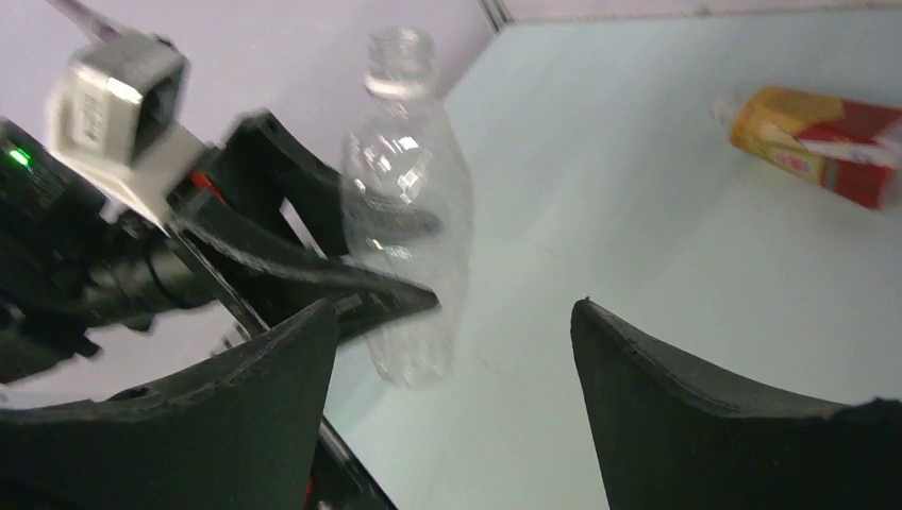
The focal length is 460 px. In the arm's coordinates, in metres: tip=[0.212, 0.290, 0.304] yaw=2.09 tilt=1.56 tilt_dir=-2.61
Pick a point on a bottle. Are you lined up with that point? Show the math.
Bottle: pixel (408, 181)
Where the gripper would land if lowered straight down: (650, 484)
Gap right in the picture ≈ -0.021 m
Gap up in the picture ≈ 0.071 m
Picture right, in the arm's axes = (cos(yaw), sin(yaw)) = (cos(2.09), sin(2.09)) = (-0.496, 0.868)
Picture up, in the arm's axes = (-sin(yaw), cos(yaw)) = (-0.868, -0.496)
Move = gap right * picture right + gap up * picture up = -0.021 * (-0.496, 0.868) + 0.071 * (-0.868, -0.496) = (-0.051, -0.053) m
Target = tip + move = (0.212, 0.290) + (-0.051, -0.053) = (0.161, 0.237) m
Distance to move = sqrt((-0.051)^2 + (-0.053)^2) = 0.074 m
Lined up (within 0.02 m)? 0.074 >= 0.02, so no
